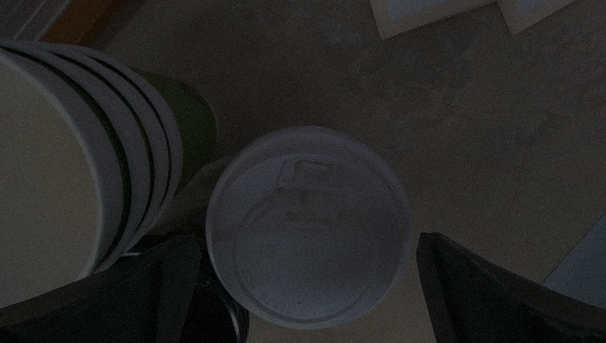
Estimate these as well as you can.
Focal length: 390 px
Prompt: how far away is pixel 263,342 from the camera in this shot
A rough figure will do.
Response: Approximately 30 cm.

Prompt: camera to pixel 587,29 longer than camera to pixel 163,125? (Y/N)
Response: Y.

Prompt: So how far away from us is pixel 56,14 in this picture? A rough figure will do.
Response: Approximately 26 cm.

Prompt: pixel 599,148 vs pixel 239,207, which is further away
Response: Pixel 599,148.

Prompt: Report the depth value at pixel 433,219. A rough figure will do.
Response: Approximately 27 cm.

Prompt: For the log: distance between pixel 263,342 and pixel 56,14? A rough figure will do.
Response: Approximately 27 cm.

